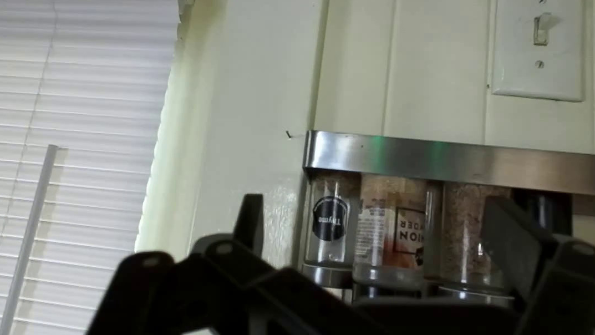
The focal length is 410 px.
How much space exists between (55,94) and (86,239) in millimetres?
181

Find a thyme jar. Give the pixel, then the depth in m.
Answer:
(328, 223), 0.289 m

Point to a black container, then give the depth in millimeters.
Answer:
(547,209), 256 millimeters

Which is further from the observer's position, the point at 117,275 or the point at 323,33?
the point at 323,33

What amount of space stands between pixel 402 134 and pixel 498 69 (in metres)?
0.098

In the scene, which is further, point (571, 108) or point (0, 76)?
point (0, 76)

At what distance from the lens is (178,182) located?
452 mm

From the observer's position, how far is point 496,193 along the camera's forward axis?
0.249 m

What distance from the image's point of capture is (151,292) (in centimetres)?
9.5

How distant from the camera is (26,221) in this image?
0.454 meters

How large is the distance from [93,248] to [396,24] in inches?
15.25

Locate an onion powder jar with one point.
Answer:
(391, 226)

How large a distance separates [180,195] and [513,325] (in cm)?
40.1

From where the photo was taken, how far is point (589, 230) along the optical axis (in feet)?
1.022

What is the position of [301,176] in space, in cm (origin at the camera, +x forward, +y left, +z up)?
(32.7, -0.3, -0.7)

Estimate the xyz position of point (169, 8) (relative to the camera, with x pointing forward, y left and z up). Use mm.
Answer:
(487, 154, 192)

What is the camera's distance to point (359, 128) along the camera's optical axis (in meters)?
0.351

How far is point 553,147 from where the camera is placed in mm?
329

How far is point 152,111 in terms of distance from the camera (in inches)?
18.43

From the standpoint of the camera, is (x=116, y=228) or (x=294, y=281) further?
(x=116, y=228)
